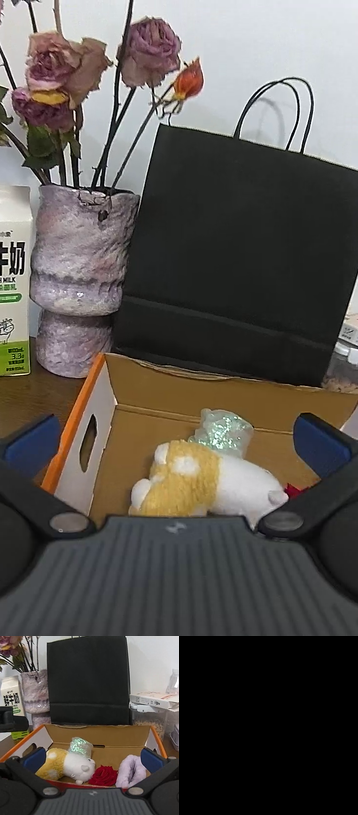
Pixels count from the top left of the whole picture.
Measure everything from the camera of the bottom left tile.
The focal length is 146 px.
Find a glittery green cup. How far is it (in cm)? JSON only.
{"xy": [80, 747], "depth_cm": 33.8}
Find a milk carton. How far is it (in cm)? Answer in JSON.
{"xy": [12, 695], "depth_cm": 46.3}
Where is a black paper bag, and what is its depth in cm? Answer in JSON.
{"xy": [88, 677], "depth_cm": 40.2}
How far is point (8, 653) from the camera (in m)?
0.37
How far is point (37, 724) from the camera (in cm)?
51.5
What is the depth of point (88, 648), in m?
0.38
